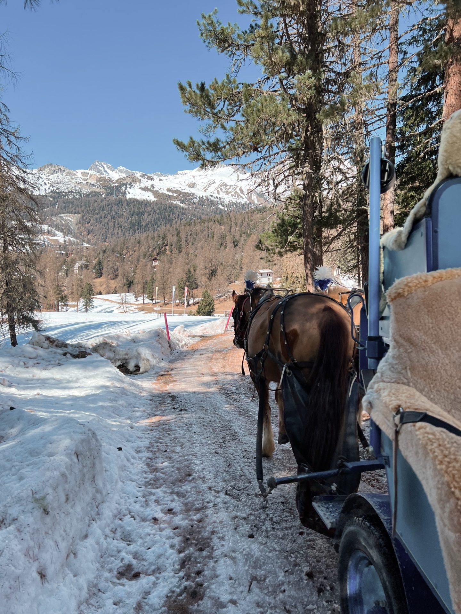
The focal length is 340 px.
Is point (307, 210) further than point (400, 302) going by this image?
Yes

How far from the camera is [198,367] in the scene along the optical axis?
10.4 metres

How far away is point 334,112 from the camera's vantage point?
8.03 metres

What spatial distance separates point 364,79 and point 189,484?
9546 millimetres

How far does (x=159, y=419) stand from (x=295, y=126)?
8114mm

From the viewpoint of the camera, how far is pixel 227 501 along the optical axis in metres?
3.36

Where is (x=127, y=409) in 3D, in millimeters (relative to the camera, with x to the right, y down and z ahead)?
(-1942, 1930, 6336)

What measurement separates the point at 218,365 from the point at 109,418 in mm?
5235

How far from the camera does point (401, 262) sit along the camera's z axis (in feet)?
4.92

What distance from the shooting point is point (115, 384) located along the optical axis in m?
7.45

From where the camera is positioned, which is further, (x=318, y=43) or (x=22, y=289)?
(x=22, y=289)

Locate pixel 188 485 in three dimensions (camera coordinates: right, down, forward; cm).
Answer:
(-46, 196, 369)

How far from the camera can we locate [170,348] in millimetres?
13578

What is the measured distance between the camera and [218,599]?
2.27 metres

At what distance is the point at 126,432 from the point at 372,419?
15.5 ft

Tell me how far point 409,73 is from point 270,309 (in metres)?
10.6

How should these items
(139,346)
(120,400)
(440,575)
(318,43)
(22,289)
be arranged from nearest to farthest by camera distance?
(440,575)
(120,400)
(318,43)
(139,346)
(22,289)

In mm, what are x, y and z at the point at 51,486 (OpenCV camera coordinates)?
(-1427, 1432, 2688)

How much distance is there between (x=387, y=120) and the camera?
1006 cm

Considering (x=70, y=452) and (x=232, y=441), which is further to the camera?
(x=232, y=441)

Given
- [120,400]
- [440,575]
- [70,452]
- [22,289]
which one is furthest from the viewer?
[22,289]

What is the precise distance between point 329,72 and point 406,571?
11.2 metres

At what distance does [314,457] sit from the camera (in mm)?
2664
